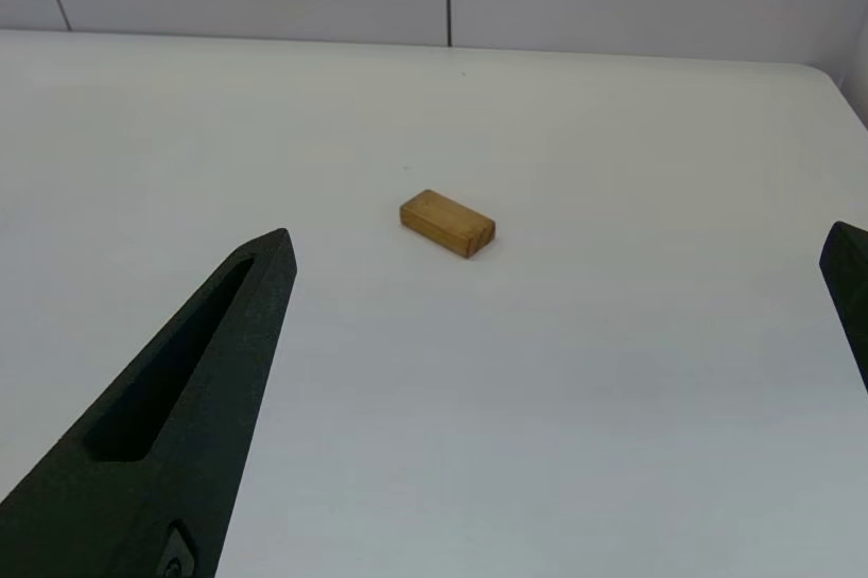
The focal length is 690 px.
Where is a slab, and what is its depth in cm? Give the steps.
Location: (446, 224)
Endpoints: (406, 203), (487, 243)
Size in the image = sqrt((487 - 406)**2 + (243 - 203)**2) = 90 px
Real size ~ 6.0 cm
Distance from the camera = focal length * real size / size in the image = 690 * 6.0 / 90 = 46.0 cm
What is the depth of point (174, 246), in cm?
44.1
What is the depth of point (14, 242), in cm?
44.1
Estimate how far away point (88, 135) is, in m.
0.546
